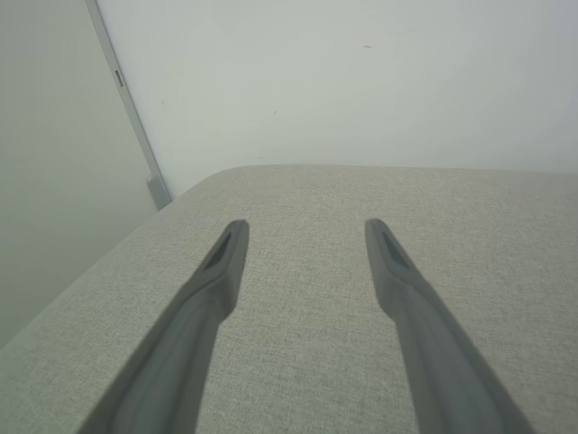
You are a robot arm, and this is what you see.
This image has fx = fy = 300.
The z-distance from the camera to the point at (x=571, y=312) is 191 mm.
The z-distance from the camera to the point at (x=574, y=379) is 159 mm.
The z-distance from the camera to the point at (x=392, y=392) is 180 mm.
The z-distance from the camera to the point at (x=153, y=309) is 276 mm.
